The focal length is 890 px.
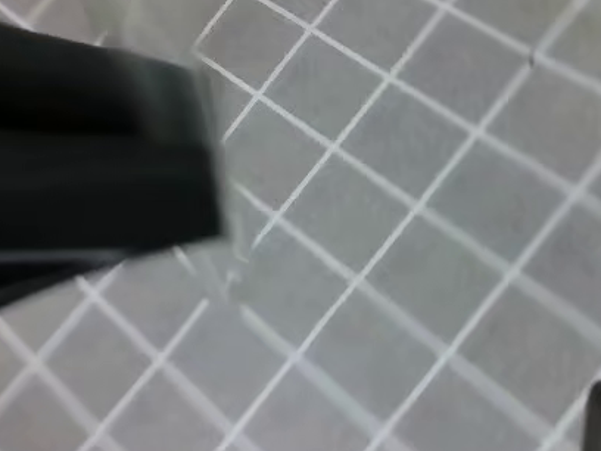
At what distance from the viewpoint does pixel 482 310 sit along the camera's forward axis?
0.338 meters

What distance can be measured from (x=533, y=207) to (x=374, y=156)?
6.9 centimetres

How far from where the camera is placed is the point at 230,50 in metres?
0.420

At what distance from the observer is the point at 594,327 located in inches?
12.70

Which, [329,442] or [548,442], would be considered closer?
[548,442]

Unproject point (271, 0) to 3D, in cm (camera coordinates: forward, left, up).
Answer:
(42.2, 1.3, 10.4)

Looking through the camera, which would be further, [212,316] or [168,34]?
[168,34]

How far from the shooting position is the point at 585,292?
1.075 feet

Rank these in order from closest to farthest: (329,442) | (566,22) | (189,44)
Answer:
(329,442) → (566,22) → (189,44)

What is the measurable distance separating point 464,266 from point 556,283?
35 millimetres

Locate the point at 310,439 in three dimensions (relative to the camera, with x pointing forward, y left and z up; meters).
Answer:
(0.342, -0.004, -0.083)

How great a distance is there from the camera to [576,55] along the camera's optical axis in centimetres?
36.1

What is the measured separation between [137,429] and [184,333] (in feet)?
0.143

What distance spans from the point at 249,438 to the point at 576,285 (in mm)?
138

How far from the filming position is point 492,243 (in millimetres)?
346

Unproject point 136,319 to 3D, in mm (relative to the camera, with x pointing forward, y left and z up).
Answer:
(387, 71, -41)

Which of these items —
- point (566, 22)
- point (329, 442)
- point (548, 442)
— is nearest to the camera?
point (548, 442)

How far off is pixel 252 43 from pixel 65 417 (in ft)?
0.613

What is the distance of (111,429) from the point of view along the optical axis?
37.2 cm

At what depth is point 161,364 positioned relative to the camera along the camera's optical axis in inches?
14.75

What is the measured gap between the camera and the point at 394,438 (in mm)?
332

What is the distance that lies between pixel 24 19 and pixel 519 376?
0.312m

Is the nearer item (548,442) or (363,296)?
(548,442)
